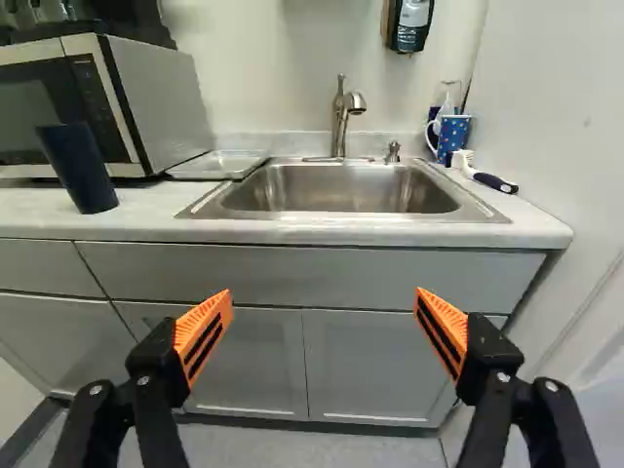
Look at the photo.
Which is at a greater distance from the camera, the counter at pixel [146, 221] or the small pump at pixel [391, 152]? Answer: The small pump is the farther one.
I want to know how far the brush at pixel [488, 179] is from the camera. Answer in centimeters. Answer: About 54.8 centimeters from the camera.
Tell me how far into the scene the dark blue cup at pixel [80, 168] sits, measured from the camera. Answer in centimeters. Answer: Close to 41.1 centimeters.
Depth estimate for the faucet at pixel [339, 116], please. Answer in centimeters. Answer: 69.9 centimeters from the camera.
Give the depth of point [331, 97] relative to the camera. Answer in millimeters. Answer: Roughly 779 millimeters.
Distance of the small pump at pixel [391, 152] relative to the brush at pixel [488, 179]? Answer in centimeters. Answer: About 31.0 centimeters apart.
